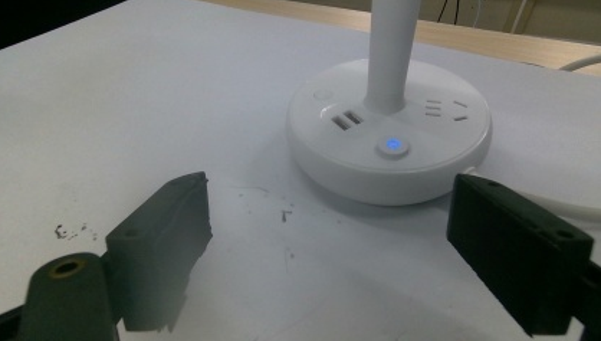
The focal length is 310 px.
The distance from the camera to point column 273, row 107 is 24.2 centimeters.
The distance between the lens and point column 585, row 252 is 6.2 centimeters.
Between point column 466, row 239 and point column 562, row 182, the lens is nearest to point column 466, row 239.
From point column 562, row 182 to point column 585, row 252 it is 13.8 centimeters.
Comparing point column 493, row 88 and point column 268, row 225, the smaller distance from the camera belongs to point column 268, row 225.
